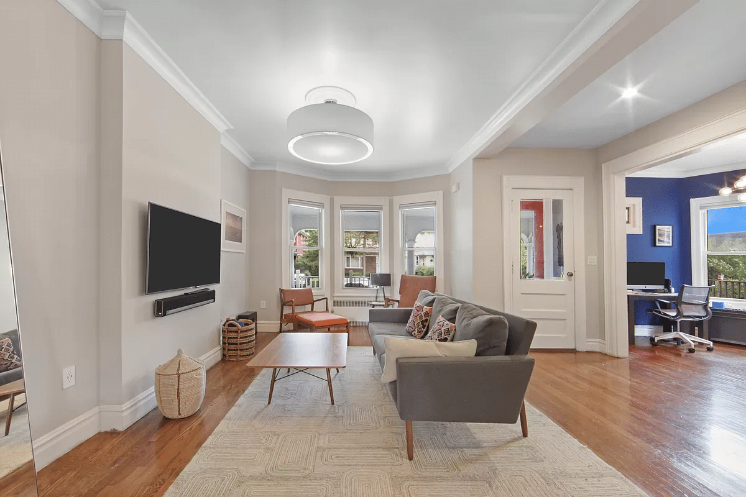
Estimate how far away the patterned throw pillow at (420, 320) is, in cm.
331.2
